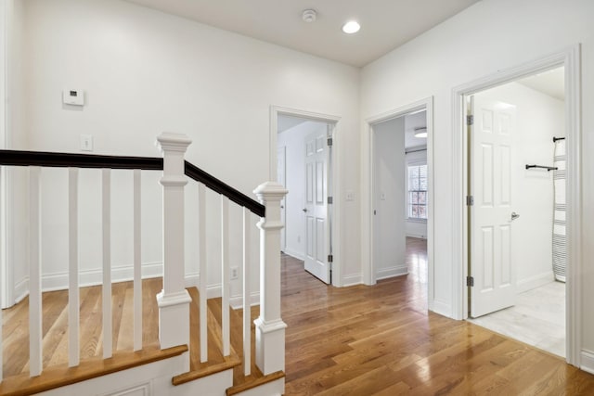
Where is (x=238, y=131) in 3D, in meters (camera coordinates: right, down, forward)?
(-0.59, -0.67, 2.84)

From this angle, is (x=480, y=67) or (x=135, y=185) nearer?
(x=135, y=185)

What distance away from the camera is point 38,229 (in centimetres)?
116

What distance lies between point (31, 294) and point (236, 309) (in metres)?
1.80

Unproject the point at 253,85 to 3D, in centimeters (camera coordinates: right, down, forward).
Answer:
(-45, -116, 294)

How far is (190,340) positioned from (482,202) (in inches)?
105

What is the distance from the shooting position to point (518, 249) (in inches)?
131

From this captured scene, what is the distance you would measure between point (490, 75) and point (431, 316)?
2143 millimetres

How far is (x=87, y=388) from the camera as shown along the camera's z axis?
3.97ft

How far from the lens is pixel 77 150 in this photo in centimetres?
222

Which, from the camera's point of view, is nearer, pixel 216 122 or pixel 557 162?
pixel 216 122

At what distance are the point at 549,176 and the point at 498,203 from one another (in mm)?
1618

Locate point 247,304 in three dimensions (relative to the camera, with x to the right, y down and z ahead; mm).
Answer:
(-266, 571, 1525)

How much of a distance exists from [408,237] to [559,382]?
6.24 meters

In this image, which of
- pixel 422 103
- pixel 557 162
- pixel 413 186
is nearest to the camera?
pixel 422 103

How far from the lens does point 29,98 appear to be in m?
2.11

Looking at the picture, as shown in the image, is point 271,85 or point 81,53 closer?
point 81,53

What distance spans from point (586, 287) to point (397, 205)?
2289 mm

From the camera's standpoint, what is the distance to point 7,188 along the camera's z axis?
187 cm

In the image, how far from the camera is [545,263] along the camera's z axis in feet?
11.8

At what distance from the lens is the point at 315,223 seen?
3.99 metres

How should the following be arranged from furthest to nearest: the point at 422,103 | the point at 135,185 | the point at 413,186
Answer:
the point at 413,186
the point at 422,103
the point at 135,185

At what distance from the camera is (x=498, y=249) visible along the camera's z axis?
2.77 m
